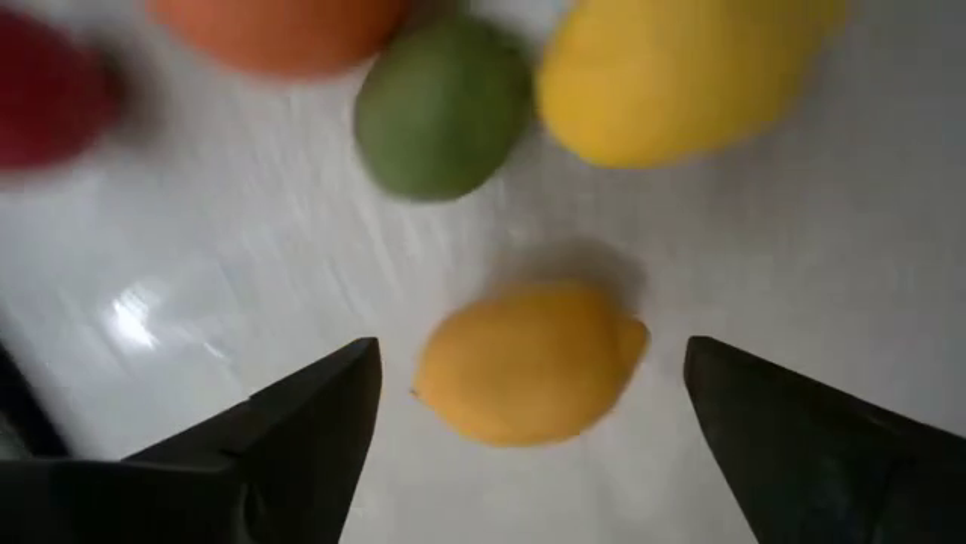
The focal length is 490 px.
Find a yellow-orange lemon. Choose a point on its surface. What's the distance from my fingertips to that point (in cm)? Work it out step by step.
Where the fingertips would meet: pixel (533, 362), depth ≈ 11.0 cm
Yellow-orange lemon: pixel (527, 363), depth ≈ 13.2 cm
Forward = object depth − fingertip depth = 13.2 − 11.0 = 2.2 cm
Right of the fingertips ≈ 0.1 cm
Down from the fingertips ≈ 0.4 cm
Total distance = √(forward² + right² + down²) = √(2.2² + 0.1² + 0.4²) = 2.2 cm
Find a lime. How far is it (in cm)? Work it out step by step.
Pixel: (439, 108)
Opposite edges: (376, 60), (510, 154)
Apparent span = √((510 − 376)² + (154 − 60)²) = 164 px
Physical span ≈ 4.0 cm
Distance = focal length × physical span / apparent span = 490 × 4.0 / 164 = 12.0 cm
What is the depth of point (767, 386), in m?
0.08
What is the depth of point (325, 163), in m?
0.19
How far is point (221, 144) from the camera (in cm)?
20.0
